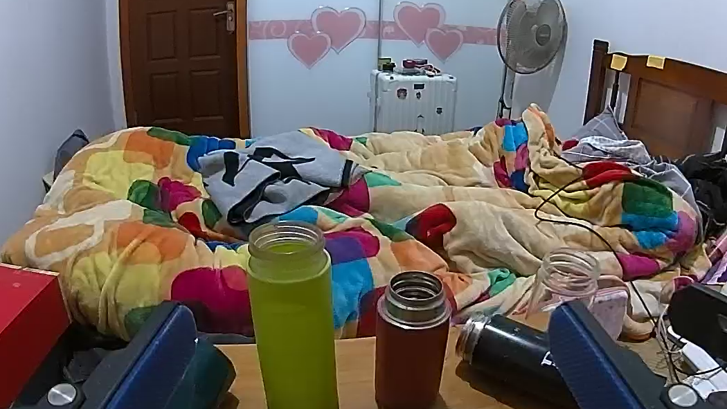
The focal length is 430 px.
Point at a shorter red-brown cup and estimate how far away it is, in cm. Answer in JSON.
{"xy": [411, 344], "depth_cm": 32.1}
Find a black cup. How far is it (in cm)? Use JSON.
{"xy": [505, 356], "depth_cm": 36.1}
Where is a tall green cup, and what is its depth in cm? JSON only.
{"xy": [293, 329], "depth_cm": 28.6}
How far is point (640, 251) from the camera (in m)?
0.780
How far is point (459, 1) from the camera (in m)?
2.207
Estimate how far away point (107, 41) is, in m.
2.355
